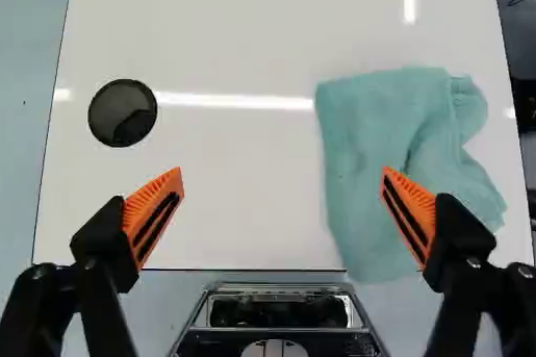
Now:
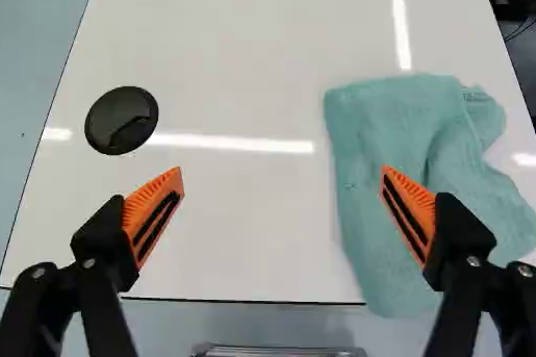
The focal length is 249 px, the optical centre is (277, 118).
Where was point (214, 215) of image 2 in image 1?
[216, 200]
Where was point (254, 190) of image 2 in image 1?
[251, 178]
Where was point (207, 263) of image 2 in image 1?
[212, 240]
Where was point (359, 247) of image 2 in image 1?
[343, 227]
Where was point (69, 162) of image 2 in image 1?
[79, 154]
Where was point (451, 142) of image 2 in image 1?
[432, 135]
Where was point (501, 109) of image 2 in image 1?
[484, 102]
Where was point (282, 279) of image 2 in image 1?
[277, 252]
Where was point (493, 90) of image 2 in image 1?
[482, 78]
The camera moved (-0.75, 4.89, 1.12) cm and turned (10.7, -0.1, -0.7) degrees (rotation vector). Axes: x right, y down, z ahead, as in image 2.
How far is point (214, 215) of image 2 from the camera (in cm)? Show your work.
Same point in image 1: (216, 200)
Lens distortion: small
With the camera's turn undone = (216, 200) rotated by (-10.7, 0.1, 0.7) degrees = (210, 255)
Disparity in y = 255 - 215 = 40 px
Pixels from centre = 255 - 118 = 137 px
Depth = (focal length * move down - pixels from centre * move ahead) / disparity = (249 * 4.89 - 137 * 1.12) / 40 = (1217.61 - 153.44) / 40 = 1064.17 / 40 = 26.6 cm
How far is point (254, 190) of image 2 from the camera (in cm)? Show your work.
Same point in image 1: (251, 178)
Lens distortion: small
With the camera's turn undone = (251, 178) rotated by (-10.7, 0.1, 0.7) degrees = (249, 230)
Disparity in y = 230 - 190 = 40 px
Pixels from centre = 230 - 118 = 112 px
Depth = (focal length * move down - pixels from centre * move ahead) / disparity = (249 * 4.89 - 112 * 1.12) / 40 = (1217.61 - 125.44) / 40 = 1092.17 / 40 = 27.3 cm
